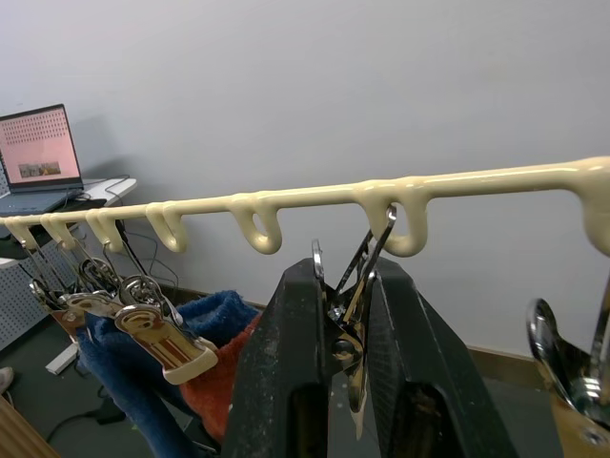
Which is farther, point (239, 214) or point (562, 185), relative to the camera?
point (239, 214)

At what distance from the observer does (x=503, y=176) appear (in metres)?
0.068

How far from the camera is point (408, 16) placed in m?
0.652

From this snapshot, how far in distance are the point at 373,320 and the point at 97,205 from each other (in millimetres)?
982

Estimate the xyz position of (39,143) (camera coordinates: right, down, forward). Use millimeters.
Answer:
(-765, -237, 1054)

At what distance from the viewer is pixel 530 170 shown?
64 millimetres

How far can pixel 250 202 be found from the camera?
0.094 metres

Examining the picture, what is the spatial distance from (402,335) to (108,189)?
1081mm

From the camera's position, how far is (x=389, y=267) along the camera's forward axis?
0.282ft

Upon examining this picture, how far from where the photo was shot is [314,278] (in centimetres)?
8.3

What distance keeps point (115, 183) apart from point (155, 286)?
99.3cm

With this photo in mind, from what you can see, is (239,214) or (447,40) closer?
(239,214)

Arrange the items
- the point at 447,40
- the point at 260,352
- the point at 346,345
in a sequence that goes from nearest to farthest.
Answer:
the point at 260,352, the point at 346,345, the point at 447,40

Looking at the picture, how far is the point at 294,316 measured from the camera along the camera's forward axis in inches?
2.82

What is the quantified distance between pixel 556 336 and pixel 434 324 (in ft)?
0.193

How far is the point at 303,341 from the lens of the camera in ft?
0.215

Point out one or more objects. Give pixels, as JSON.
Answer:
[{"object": "clip hanger", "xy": [315, 197]}, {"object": "metal clip", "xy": [355, 286]}]

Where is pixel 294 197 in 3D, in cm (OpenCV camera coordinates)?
(-0.3, -0.7, 9.1)
